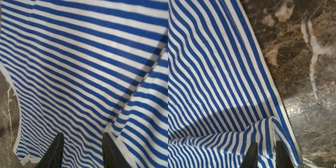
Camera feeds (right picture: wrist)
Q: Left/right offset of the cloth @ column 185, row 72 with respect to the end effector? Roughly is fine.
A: Probably 4 inches left.
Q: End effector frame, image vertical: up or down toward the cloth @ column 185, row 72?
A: Up, in its own frame.
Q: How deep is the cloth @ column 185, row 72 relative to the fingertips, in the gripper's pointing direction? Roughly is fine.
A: That'd be 2 inches.
